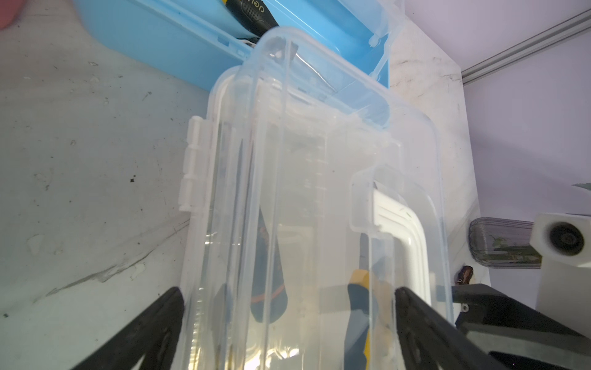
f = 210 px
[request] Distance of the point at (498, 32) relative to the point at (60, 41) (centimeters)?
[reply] 80.9
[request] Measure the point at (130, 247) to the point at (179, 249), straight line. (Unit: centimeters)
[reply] 3.1
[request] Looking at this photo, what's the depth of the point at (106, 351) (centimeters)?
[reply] 6.1
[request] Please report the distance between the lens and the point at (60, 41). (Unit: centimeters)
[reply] 13.9
